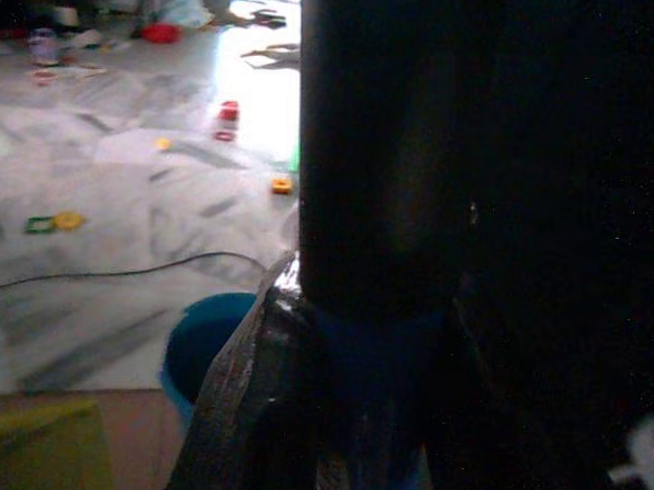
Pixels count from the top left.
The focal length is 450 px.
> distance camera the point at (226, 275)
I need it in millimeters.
1228
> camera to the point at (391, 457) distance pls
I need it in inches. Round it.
3
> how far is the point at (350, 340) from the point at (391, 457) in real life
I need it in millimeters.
26
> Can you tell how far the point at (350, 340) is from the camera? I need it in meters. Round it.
0.07
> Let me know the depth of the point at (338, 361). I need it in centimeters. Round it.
7
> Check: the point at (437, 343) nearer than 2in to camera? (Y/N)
N
